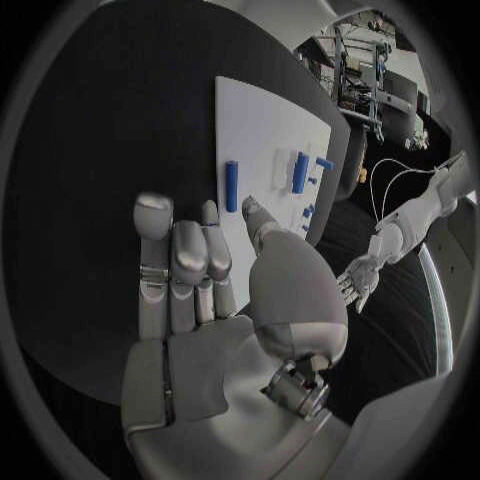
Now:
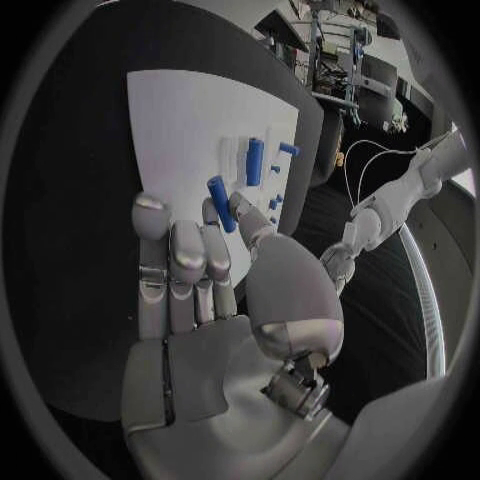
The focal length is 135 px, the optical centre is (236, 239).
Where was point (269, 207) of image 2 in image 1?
[303, 215]
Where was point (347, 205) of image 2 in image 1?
[369, 222]
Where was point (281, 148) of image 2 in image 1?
[317, 162]
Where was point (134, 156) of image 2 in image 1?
[213, 149]
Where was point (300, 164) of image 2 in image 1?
[330, 178]
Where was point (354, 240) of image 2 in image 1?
[379, 252]
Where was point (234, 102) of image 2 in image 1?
[287, 119]
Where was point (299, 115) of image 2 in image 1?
[331, 132]
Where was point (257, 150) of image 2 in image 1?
[303, 163]
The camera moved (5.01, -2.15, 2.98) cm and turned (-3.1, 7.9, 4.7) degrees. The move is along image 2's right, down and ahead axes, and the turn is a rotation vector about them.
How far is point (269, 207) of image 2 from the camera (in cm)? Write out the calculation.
Same point in image 1: (303, 215)
Lens distortion: too large to triangulate
Estimated depth: about 35.7 cm
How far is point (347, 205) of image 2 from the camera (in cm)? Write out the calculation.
Same point in image 1: (369, 222)
Lens distortion: too large to triangulate
Estimated depth: about 218.3 cm
